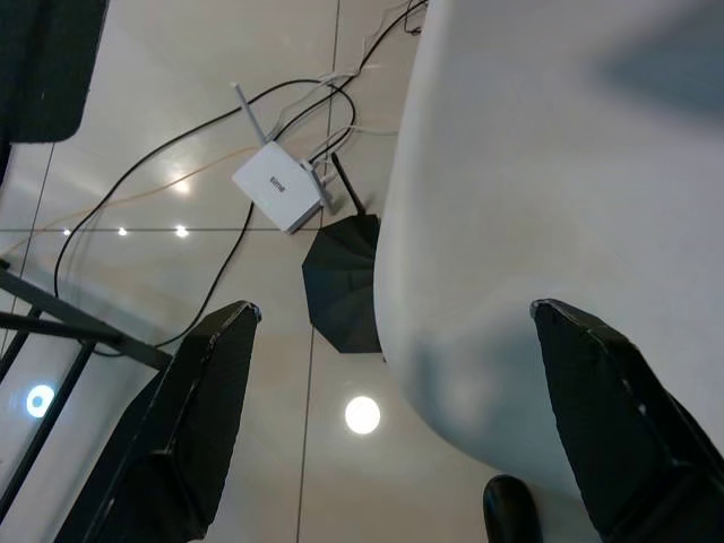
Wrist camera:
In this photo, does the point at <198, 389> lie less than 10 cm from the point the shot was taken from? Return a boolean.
True
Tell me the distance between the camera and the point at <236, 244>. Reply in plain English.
The camera sees the point at <236, 244> at a depth of 84.7 cm.
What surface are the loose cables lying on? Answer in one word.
Floor
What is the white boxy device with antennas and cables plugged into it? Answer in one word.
Router
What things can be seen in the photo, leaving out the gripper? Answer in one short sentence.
There is a white router with cables, a black many-sided object, a large smooth white surface, and part of a dark metal frame on a shiny tiled floor.
